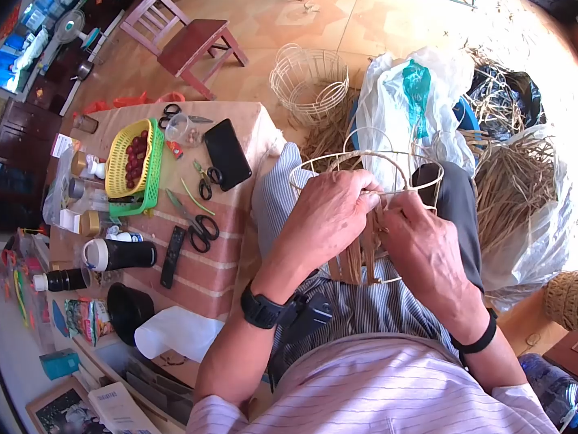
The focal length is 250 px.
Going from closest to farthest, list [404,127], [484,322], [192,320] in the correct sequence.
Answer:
[484,322]
[192,320]
[404,127]

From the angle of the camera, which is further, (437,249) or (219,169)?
(219,169)

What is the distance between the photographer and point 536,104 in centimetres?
60.0

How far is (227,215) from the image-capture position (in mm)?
523

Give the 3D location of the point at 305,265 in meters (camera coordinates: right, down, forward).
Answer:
(0.015, 0.044, 0.222)

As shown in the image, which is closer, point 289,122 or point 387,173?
point 387,173

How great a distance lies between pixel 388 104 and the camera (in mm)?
632

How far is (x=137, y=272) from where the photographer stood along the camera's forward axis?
594mm

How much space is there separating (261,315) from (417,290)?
0.172m

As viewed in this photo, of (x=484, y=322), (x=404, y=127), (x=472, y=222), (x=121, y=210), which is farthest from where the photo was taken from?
(x=404, y=127)

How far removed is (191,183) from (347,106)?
26.03 inches

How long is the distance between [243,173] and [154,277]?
1.185 ft

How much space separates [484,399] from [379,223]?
27.8 cm

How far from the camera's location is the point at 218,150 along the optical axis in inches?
21.07

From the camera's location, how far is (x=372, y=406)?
196 mm

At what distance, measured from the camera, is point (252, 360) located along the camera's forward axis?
253 mm

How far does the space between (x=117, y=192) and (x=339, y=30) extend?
115.7 centimetres

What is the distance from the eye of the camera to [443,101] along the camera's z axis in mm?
637

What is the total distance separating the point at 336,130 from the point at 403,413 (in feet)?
2.983

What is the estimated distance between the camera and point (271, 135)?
593 mm

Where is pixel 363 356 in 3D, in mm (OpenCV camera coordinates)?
(90, 178, 270)

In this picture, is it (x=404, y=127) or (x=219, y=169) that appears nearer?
(x=219, y=169)

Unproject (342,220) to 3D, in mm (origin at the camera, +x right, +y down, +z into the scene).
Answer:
(51, 3, 234)
